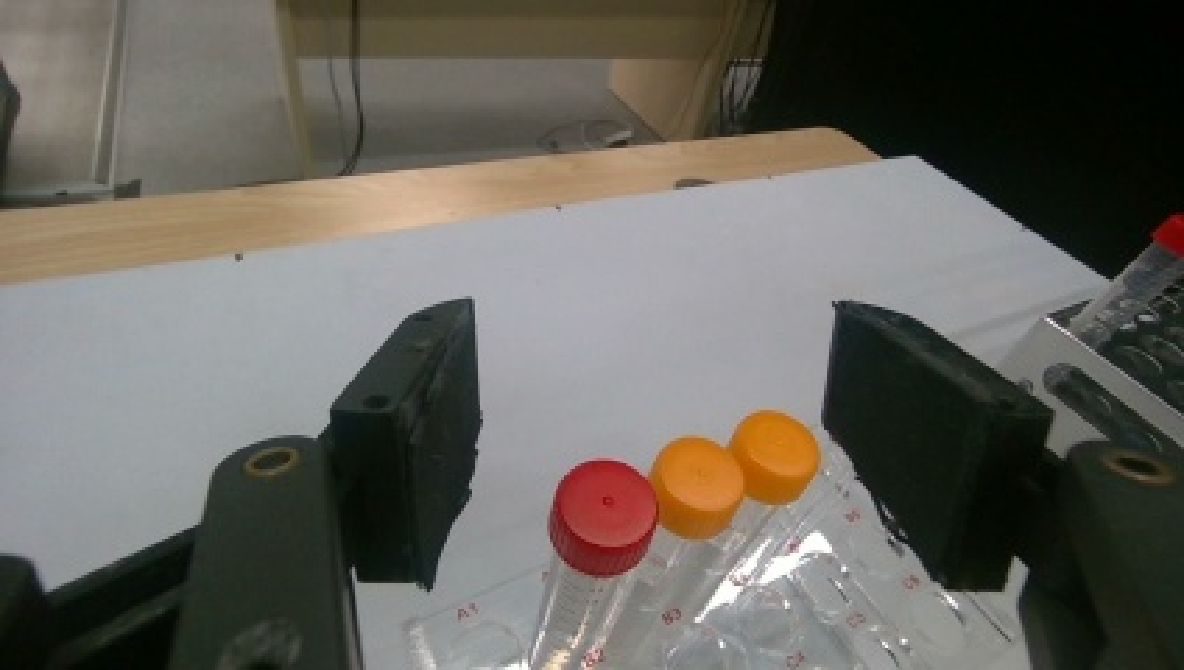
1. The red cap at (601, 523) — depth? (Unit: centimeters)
11.5 cm.
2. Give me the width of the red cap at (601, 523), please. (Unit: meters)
Maybe 0.020 m.
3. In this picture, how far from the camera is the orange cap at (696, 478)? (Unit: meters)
The camera is 0.134 m from the orange cap at (696, 478).
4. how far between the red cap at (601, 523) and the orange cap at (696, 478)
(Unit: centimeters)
2.9 cm
